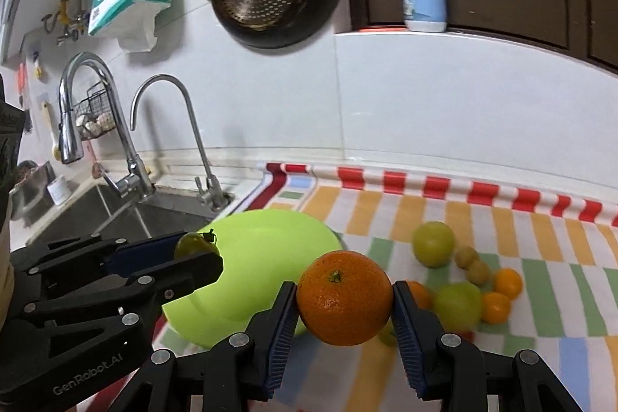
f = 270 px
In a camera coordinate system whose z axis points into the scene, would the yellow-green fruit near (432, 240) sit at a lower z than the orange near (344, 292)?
no
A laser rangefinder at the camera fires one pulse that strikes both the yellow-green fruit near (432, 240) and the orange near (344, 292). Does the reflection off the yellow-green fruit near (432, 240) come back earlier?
no
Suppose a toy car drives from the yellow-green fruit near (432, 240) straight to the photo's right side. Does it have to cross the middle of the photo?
no
